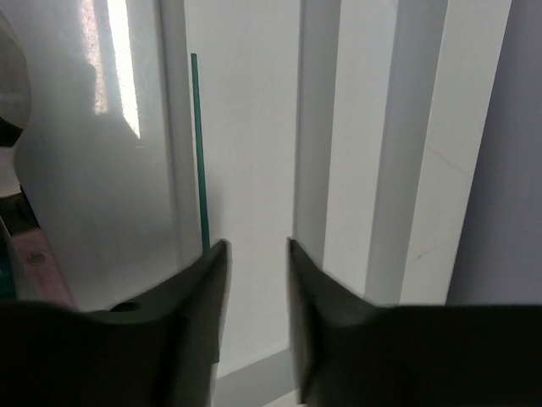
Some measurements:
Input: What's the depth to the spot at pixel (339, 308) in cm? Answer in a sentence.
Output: The depth of the spot at pixel (339, 308) is 7.4 cm.
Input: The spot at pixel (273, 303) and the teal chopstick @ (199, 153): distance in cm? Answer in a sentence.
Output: The direct distance between the spot at pixel (273, 303) and the teal chopstick @ (199, 153) works out to 12.5 cm.
